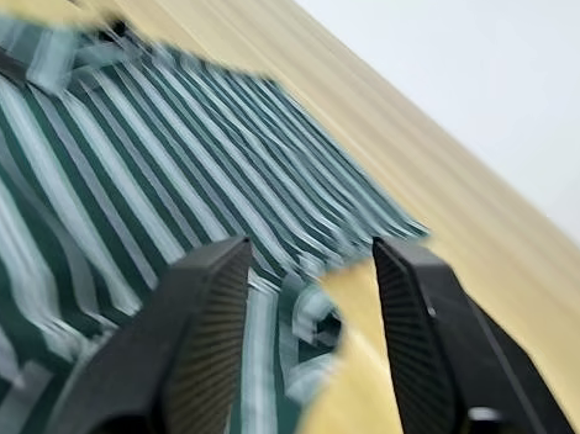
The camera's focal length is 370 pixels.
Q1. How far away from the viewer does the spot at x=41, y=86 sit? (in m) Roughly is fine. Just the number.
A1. 0.24

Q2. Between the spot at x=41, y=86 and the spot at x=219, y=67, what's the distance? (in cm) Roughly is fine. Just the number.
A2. 20

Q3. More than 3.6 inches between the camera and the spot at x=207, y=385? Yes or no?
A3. No

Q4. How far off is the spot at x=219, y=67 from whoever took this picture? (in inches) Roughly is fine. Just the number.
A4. 16

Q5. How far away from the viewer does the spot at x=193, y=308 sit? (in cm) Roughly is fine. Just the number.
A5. 6

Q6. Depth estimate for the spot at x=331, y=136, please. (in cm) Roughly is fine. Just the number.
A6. 44

